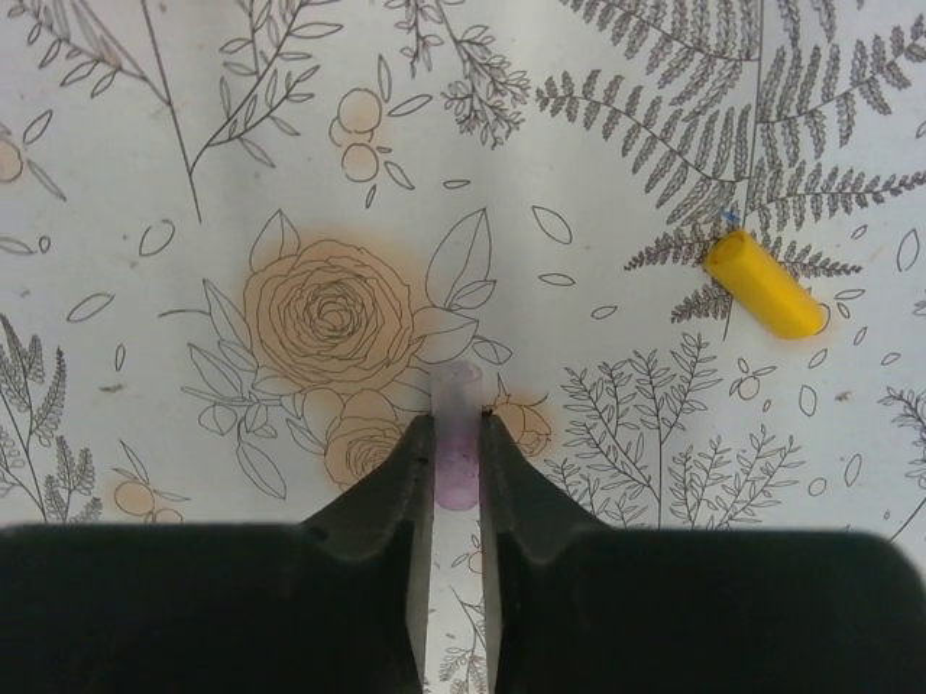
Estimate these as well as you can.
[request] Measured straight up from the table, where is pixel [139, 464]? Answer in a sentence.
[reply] It's 0 mm up.
